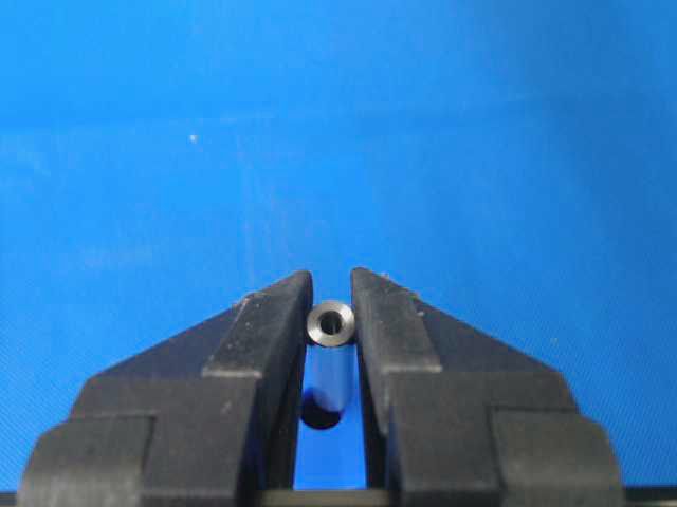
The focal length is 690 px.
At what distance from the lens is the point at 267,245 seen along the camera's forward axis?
26.9 cm

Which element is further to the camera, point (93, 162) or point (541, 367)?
point (93, 162)

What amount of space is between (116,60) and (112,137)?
4.5 cm

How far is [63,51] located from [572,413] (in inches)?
11.71

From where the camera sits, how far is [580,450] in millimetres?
79

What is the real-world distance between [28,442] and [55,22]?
0.20 metres

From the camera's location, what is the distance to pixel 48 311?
250mm

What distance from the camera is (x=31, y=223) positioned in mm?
268

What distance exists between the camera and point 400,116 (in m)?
0.31

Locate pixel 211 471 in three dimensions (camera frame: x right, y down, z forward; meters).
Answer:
(-0.014, 0.024, 0.080)

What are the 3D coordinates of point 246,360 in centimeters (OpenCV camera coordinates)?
(-1.3, 1.4, 9.9)

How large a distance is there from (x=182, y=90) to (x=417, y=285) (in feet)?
0.45

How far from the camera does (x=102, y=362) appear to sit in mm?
242

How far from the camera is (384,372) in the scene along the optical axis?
0.308ft

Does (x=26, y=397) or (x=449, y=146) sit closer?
(x=26, y=397)

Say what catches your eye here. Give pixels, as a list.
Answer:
- shaft [330,322]

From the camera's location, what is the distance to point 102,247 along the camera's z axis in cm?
26.5

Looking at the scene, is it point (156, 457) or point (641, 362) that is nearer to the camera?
point (156, 457)
